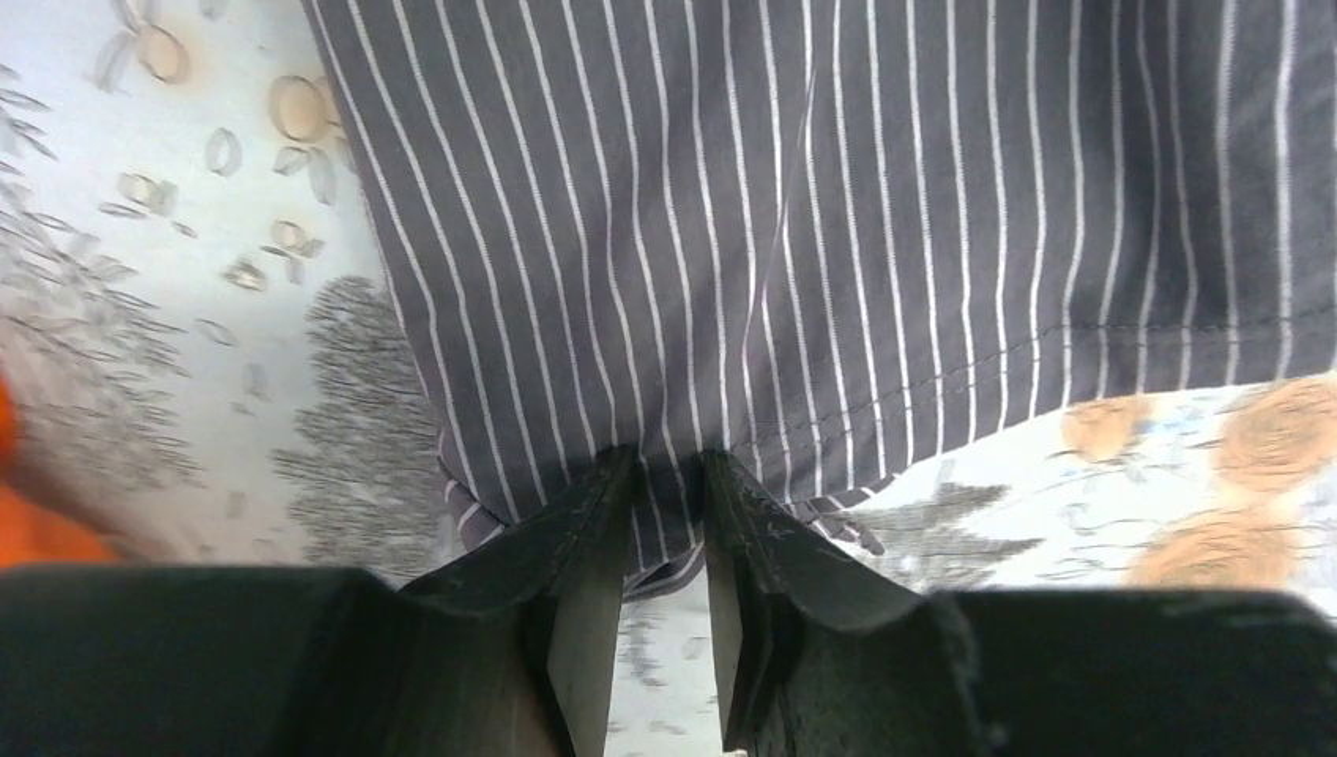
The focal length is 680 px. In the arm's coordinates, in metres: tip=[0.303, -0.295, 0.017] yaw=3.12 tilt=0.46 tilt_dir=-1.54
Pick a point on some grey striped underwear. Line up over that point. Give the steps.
Grey striped underwear: pixel (795, 232)
Where the gripper would land: (662, 461)
Gap right in the image: about 0.026 m
Gap up in the image: about 0.052 m
Image right, in the arm's axes = (cos(yaw), sin(yaw)) = (cos(3.12), sin(3.12)) = (-1.000, 0.022)
Image up, in the arm's axes = (-sin(yaw), cos(yaw)) = (-0.022, -1.000)
Move = gap right * image right + gap up * image up = 0.026 * (-1.000, 0.022) + 0.052 * (-0.022, -1.000) = (-0.027, -0.051) m
Target = tip + move = (0.303, -0.295) + (-0.027, -0.051) = (0.276, -0.346) m
Distance to move = sqrt((-0.027)^2 + (-0.051)^2) = 0.058 m
Lined up already (within 0.02 m)? 0.058 >= 0.02, so no
